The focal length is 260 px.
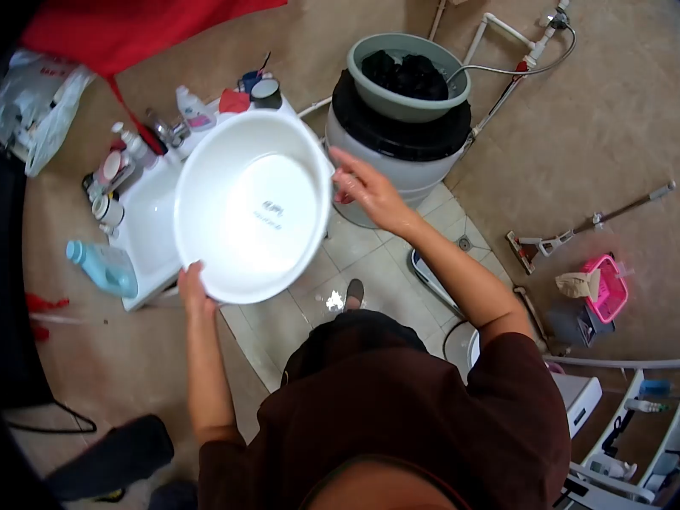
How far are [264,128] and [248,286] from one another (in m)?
0.334

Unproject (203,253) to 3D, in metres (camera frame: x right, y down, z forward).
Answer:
(-0.286, 0.001, 0.492)

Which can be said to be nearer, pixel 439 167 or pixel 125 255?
pixel 125 255

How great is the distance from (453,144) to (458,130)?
7.3 cm

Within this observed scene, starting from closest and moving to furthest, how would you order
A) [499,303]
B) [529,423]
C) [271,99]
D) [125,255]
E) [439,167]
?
[529,423] → [499,303] → [125,255] → [271,99] → [439,167]

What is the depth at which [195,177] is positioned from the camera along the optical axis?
472mm

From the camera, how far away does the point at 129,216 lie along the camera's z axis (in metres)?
0.705

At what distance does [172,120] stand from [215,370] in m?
0.733

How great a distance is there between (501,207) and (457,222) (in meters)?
0.348

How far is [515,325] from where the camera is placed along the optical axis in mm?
309

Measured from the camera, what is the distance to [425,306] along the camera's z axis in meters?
1.379

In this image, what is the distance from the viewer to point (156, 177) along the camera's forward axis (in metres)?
0.745

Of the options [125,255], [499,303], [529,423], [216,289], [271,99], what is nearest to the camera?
[529,423]

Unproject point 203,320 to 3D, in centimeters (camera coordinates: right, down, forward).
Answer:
(-23.7, 11.4, 39.9)

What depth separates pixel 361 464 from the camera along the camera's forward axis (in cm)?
18.4

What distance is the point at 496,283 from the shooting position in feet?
1.102

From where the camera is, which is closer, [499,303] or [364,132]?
[499,303]

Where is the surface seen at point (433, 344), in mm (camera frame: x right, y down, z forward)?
(527, 523, 1370)

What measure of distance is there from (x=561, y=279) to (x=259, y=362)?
1.504 metres

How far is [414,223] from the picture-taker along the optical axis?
35.0 centimetres

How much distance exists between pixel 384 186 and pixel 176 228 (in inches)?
16.87

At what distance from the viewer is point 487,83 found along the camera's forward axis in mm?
855

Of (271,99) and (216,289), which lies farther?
(271,99)
